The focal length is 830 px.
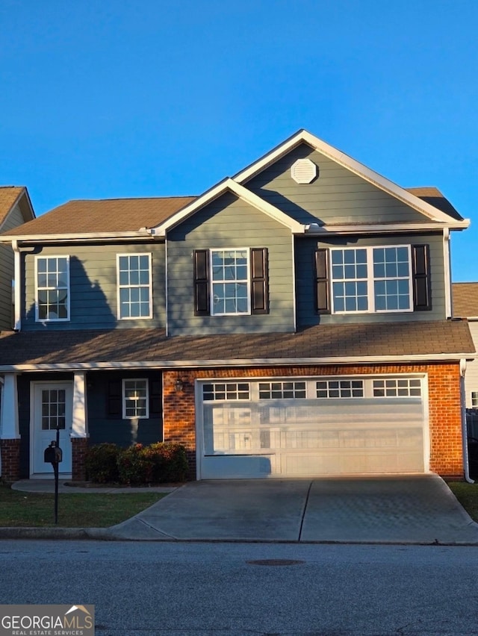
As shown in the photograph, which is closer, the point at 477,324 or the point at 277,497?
the point at 277,497

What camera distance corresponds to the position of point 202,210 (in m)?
19.7

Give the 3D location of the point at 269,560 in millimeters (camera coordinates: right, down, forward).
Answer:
(373, 2916, 9992)

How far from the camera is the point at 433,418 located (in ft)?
59.9

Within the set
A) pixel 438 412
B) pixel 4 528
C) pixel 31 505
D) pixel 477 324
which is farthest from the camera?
pixel 477 324

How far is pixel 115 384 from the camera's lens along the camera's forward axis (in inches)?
784

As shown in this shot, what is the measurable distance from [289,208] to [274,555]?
36.1ft

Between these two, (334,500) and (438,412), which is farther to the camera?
(438,412)

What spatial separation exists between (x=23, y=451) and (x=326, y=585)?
1319 centimetres

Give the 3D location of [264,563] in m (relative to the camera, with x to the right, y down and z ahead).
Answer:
(0.29, 2.86, 9.68)

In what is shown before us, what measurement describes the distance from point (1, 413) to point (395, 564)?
12823 mm

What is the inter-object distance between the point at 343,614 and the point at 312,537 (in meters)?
5.43

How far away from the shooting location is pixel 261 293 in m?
19.4

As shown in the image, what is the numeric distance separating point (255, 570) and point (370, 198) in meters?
12.4

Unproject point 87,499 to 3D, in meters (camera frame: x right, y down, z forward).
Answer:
(-2.86, 3.41, 15.63)

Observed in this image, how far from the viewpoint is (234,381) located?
1898 cm

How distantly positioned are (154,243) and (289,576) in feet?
41.7

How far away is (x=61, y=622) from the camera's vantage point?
6.51 metres

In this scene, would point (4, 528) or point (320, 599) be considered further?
point (4, 528)

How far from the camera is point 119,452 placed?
1848 cm

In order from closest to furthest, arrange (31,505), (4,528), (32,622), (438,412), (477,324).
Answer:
(32,622)
(4,528)
(31,505)
(438,412)
(477,324)

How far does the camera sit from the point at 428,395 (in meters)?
18.4

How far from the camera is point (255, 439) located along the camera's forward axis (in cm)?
1888
